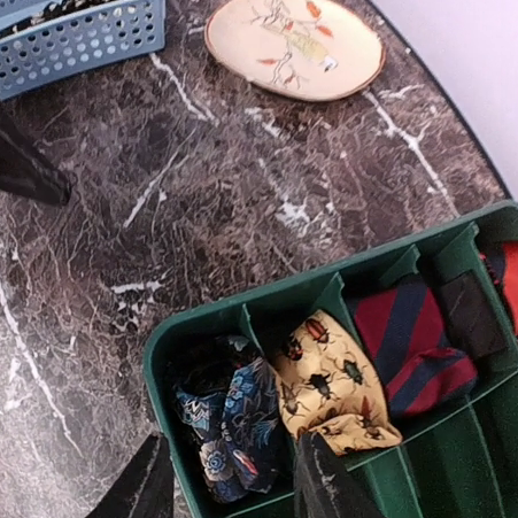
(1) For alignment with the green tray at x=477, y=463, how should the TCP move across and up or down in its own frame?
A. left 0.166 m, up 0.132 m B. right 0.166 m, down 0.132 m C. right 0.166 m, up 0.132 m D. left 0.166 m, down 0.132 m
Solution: B
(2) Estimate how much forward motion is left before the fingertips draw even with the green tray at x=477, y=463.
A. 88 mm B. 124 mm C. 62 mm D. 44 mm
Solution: C
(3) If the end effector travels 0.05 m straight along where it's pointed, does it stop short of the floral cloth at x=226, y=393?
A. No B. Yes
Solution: B
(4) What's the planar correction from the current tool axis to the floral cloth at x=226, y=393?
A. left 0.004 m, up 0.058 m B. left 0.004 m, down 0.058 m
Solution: B
